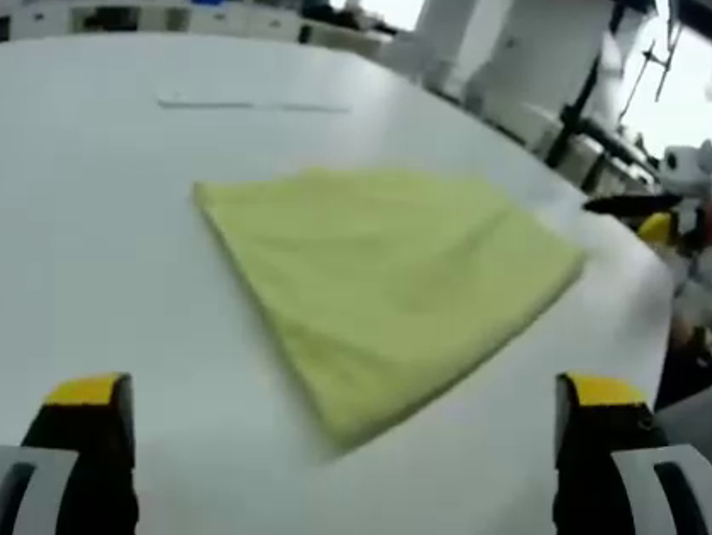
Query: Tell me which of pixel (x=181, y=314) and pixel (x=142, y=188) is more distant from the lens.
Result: pixel (x=142, y=188)
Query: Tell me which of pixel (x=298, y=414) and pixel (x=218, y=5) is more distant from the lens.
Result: pixel (x=218, y=5)
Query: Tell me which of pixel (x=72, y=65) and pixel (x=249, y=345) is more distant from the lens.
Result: pixel (x=72, y=65)
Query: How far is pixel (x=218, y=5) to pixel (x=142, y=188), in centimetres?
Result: 222.2 cm
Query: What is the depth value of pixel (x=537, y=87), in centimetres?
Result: 368.8 cm
